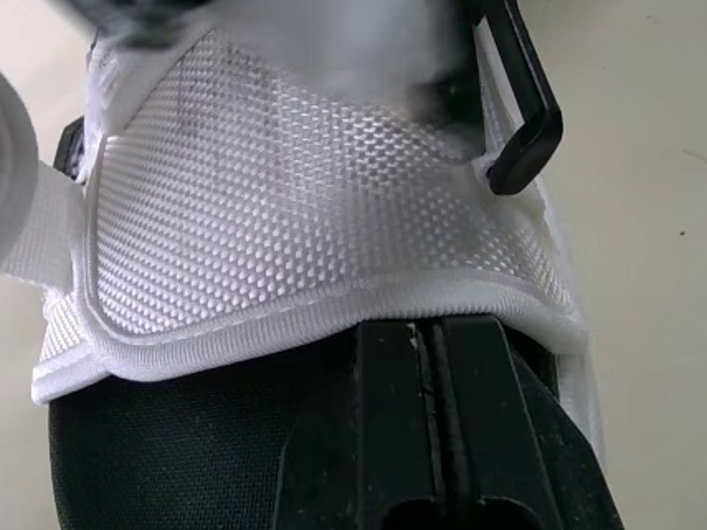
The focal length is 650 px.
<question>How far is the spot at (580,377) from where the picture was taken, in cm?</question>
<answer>9.6 centimeters</answer>
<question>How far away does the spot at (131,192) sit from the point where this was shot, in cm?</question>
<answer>11.2 centimeters</answer>
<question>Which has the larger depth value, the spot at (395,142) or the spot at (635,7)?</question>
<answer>The spot at (635,7)</answer>
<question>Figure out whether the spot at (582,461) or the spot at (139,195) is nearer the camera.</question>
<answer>The spot at (582,461)</answer>
